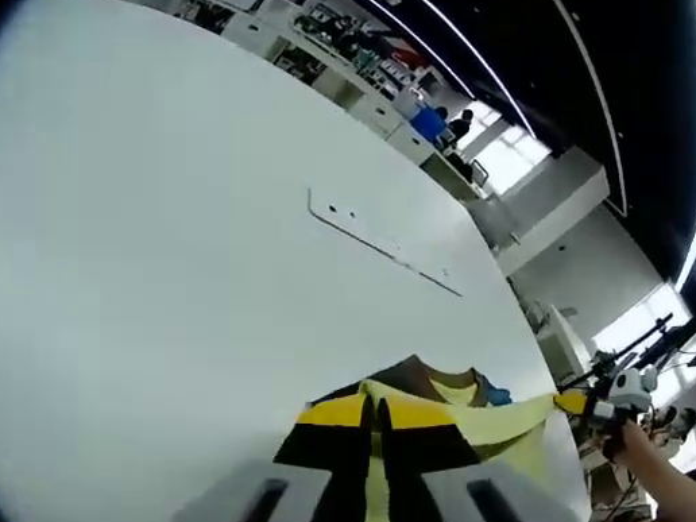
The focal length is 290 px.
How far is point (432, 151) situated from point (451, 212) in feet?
5.52

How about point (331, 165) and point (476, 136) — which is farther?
point (476, 136)

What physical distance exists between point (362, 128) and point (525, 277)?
4781 mm

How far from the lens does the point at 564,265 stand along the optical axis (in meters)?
3.82

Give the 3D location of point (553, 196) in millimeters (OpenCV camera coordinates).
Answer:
(3004, -1014, 3326)

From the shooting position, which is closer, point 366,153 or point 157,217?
point 157,217

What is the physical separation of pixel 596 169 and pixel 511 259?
2055mm

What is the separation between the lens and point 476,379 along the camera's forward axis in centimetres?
29.1

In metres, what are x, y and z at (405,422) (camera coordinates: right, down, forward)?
(0.019, 0.056, 0.085)

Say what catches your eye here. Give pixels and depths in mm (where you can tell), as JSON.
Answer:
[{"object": "broad white table", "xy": [157, 256], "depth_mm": 149}, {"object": "yellow garment", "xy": [501, 425]}, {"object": "thin clear template", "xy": [379, 239]}]

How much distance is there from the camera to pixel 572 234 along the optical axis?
383.7 cm

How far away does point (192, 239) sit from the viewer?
0.575 feet

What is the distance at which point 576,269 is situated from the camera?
3.63 metres

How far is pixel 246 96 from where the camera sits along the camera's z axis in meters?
0.38

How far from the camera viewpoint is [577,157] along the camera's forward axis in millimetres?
3091

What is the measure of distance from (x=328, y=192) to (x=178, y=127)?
7.85 inches

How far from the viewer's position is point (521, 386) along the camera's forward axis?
1.274 ft

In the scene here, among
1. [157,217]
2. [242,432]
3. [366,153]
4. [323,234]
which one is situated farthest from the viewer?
[366,153]
